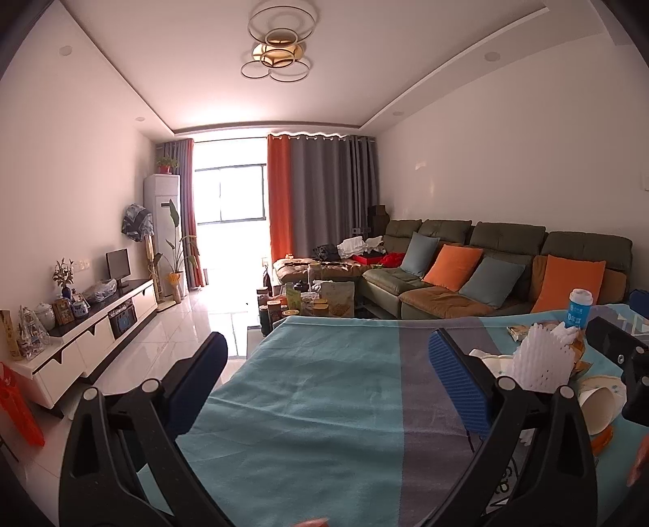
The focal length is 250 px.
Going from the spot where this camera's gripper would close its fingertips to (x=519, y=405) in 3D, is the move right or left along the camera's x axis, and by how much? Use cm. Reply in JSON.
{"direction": "right", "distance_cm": 5.8}

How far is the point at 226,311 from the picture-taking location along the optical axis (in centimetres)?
256.3

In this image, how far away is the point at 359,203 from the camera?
3.77 m

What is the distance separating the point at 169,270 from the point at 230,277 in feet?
3.35

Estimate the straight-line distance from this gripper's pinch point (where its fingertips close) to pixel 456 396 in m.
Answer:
0.08

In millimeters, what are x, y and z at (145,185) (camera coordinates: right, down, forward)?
(-2487, -1039, 2658)

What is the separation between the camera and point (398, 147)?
314.1cm

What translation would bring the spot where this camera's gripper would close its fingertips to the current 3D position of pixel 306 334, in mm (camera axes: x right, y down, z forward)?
(-32, 84, 267)

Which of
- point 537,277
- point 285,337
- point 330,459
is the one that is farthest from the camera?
point 537,277

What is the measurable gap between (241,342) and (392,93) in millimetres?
2946

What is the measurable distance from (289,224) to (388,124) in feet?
6.76

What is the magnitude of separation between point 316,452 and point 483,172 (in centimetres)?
234.4

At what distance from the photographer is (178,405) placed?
0.197ft

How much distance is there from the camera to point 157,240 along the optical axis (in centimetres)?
269.9

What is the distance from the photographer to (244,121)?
288.0 cm

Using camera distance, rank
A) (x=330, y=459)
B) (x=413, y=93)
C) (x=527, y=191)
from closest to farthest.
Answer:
(x=330, y=459) < (x=527, y=191) < (x=413, y=93)

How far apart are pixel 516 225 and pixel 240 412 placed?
1909 mm

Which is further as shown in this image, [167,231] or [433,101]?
[167,231]

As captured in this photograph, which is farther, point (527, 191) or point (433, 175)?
point (433, 175)

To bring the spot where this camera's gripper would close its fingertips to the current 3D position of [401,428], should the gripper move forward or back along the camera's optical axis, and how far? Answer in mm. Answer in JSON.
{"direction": "forward", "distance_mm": 58}

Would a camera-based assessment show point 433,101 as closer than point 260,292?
No

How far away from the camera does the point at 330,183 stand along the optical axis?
3.65 meters

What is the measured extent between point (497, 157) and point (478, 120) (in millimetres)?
437

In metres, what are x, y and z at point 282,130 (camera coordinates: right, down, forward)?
(-0.642, -1.904, 3.256)

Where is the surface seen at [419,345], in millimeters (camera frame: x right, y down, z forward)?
(140, 127, 344)

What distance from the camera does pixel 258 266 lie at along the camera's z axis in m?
3.75

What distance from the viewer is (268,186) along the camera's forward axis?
3419 mm
